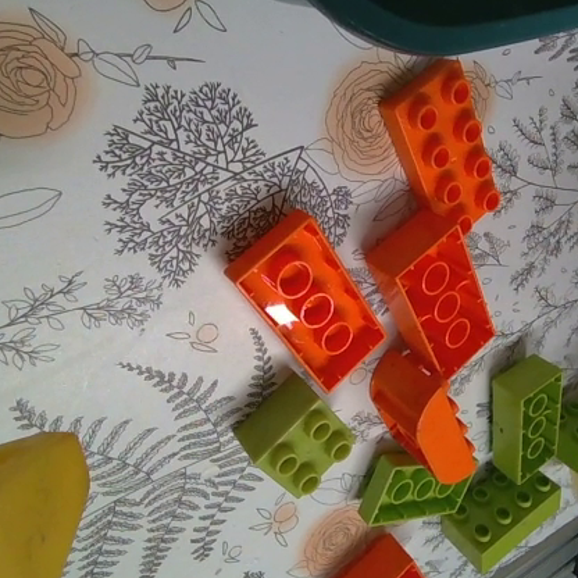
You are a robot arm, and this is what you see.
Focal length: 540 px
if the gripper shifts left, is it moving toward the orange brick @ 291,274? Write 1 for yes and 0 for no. 1
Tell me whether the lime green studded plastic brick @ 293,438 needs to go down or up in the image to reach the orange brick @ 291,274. up
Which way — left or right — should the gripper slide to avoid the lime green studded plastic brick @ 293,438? right
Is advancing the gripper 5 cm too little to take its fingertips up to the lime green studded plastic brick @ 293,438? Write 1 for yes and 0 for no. 1
